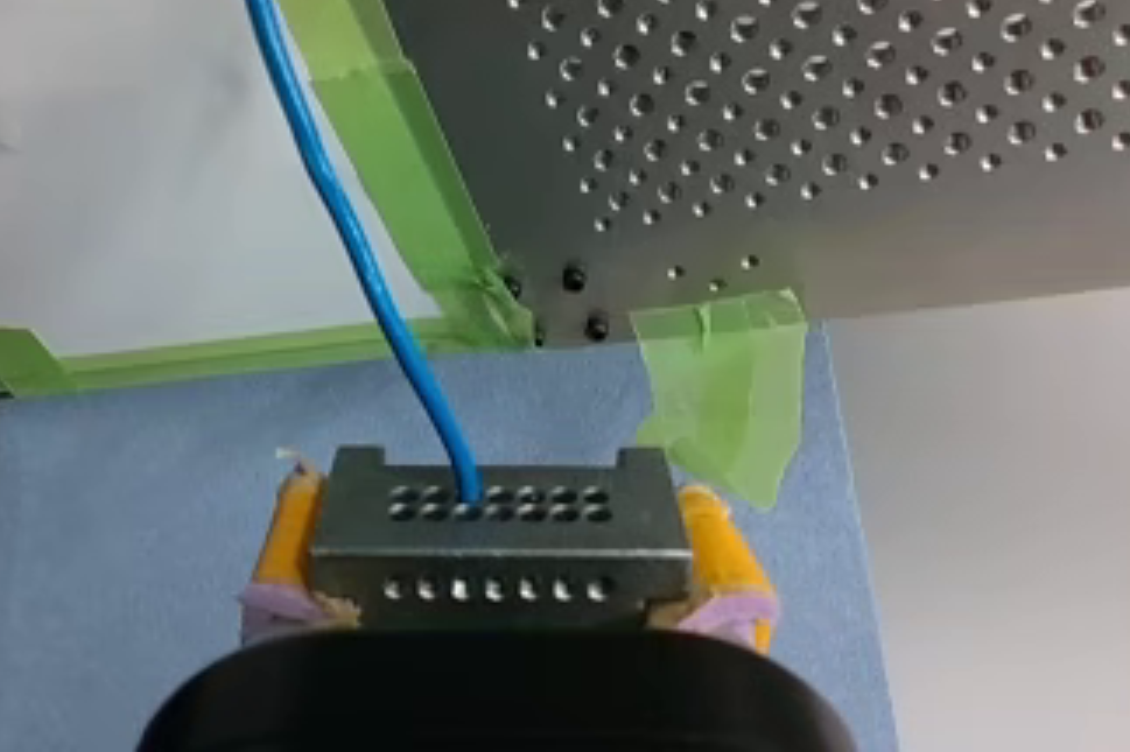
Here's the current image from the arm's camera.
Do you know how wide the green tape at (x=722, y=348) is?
0.066 metres

